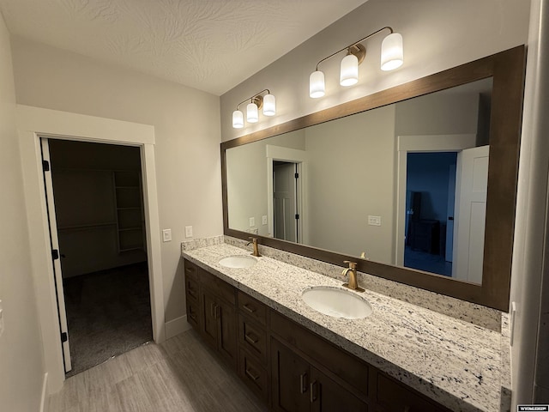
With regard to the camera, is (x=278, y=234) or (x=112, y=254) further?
(x=112, y=254)

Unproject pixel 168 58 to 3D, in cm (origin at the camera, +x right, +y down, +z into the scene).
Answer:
(-87, -121, 184)

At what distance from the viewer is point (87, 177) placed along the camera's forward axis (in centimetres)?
403

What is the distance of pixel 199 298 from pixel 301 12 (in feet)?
7.85

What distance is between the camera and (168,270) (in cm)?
230

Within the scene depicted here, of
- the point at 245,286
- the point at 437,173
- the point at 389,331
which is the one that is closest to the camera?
the point at 389,331

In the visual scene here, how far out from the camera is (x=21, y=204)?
1.43m

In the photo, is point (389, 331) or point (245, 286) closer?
point (389, 331)

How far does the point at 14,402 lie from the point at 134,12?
6.83 ft

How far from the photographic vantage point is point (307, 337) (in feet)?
3.70

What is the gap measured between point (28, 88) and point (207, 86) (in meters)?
1.35

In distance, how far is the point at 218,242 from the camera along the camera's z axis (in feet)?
8.62

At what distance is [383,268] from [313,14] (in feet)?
5.38

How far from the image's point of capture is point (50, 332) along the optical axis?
1708 mm

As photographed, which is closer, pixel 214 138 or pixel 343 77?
pixel 343 77

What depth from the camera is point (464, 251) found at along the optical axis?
1112 millimetres

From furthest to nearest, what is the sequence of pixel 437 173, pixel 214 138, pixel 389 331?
pixel 214 138 > pixel 437 173 > pixel 389 331

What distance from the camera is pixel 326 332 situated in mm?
1017

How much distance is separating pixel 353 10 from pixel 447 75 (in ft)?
2.39

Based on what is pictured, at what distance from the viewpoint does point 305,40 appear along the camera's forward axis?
1.66 m

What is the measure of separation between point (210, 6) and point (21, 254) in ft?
6.01

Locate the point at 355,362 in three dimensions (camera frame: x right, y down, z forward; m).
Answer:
(0.34, 0.66, 0.94)

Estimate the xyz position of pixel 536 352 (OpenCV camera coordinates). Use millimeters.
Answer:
(479, 267, 408)
